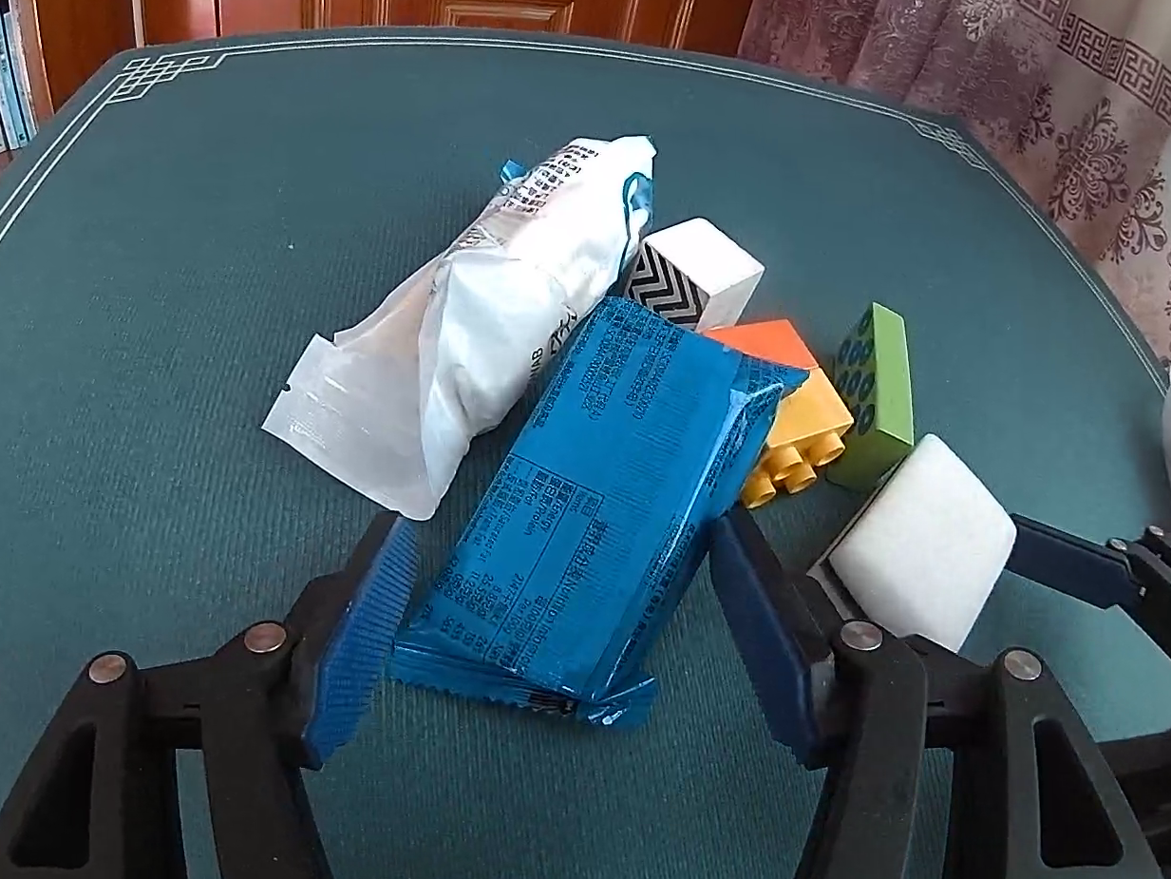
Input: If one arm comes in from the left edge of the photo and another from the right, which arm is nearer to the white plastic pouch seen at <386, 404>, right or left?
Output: left
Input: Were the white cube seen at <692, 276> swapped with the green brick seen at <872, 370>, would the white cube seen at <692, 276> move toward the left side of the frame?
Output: no
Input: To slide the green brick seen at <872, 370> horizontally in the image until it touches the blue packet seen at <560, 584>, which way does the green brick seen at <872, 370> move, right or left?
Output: left
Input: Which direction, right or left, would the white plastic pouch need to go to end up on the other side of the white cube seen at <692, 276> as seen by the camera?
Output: right
